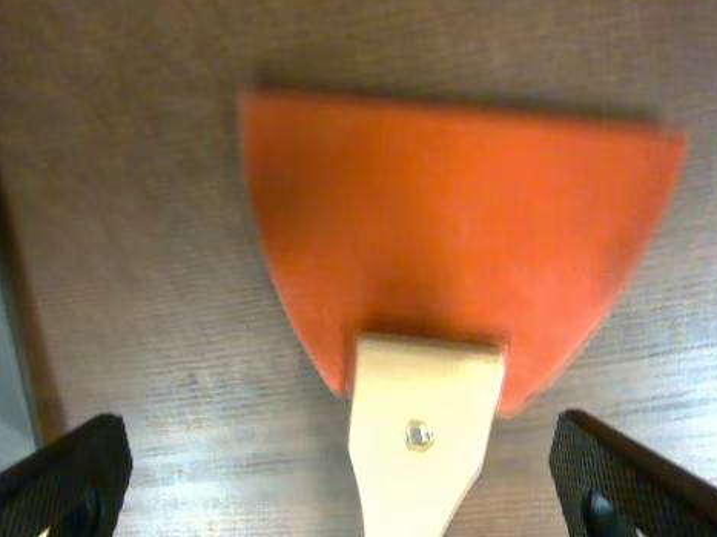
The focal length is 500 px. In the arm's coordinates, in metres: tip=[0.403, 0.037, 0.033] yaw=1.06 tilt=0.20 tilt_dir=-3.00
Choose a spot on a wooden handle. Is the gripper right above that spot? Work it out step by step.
Wooden handle: at (429, 382)
Where the gripper would land: (355, 368)
Gap right in the picture ~ 0.018 m
Gap up in the picture ~ -0.003 m
Picture right, in the arm's axes = (cos(yaw), sin(yaw)) = (cos(1.06), sin(1.06)) = (0.489, 0.872)
Picture up, in the arm's axes = (-sin(yaw), cos(yaw)) = (-0.872, 0.489)
Move = gap right * picture right + gap up * picture up = 0.018 * (0.489, 0.872) + (-0.003) * (-0.872, 0.489) = (0.011, 0.014) m
Goal = tip + move = (0.403, 0.037) + (0.011, 0.014) = (0.414, 0.051) m
Length of the move = sqrt(0.011**2 + 0.014**2) = 0.018 m
Lined up (within 0.02 m)? 0.018 < 0.02, so yes
